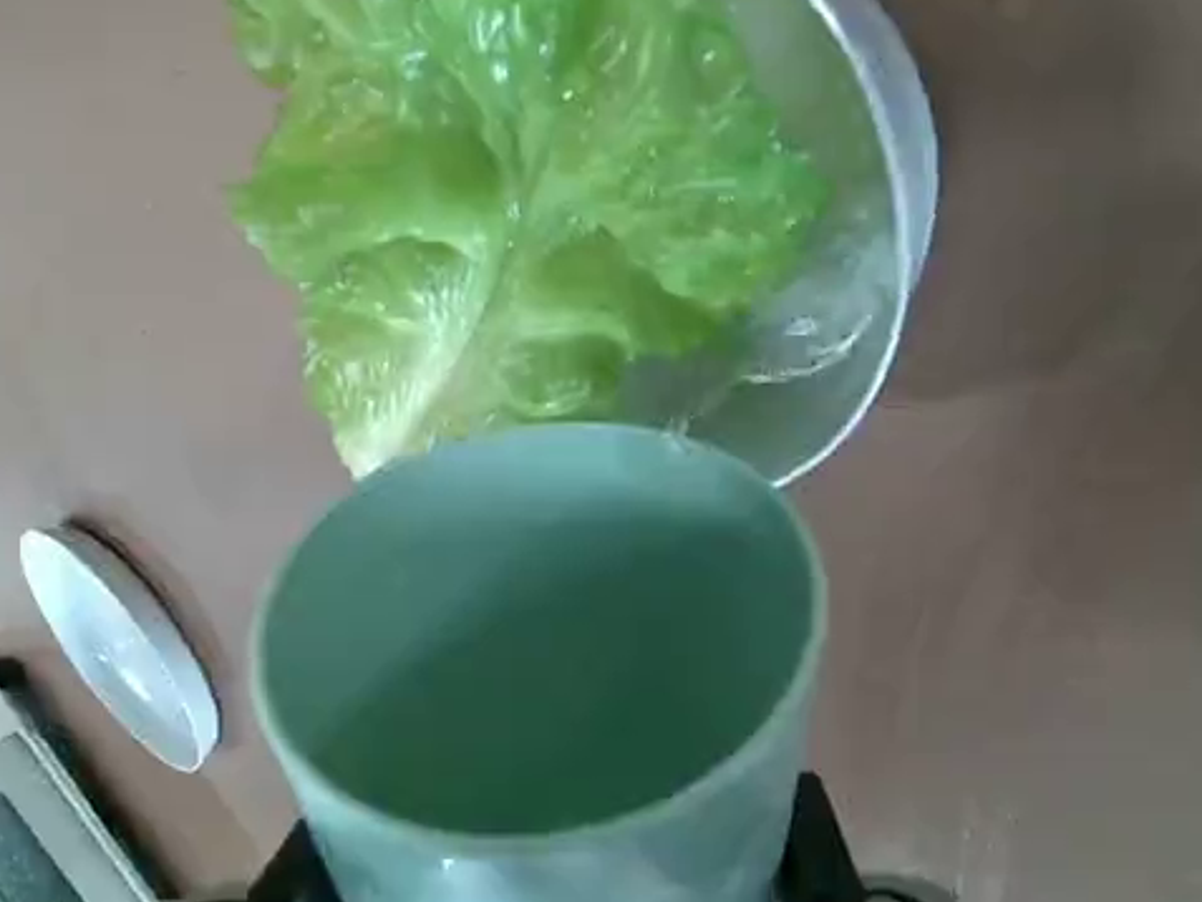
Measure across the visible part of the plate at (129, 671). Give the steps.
True span ≈ 16.9 cm
Opposite edges: (38, 530), (207, 755)
Span in the image = sqrt((207 - 38)^2 + (755 - 530)^2) = 281 px
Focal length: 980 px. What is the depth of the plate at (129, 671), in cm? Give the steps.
Depth = focal length * true span / span in the image = 980 * 16.9 / 281 = 58.9 cm
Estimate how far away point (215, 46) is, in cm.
30.2
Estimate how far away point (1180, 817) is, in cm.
22.7
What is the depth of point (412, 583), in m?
0.13
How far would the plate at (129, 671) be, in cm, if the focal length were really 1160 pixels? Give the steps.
Depth = focal length * true span / span in the image = 1160 * 16.9 / 281 = 69.8 cm
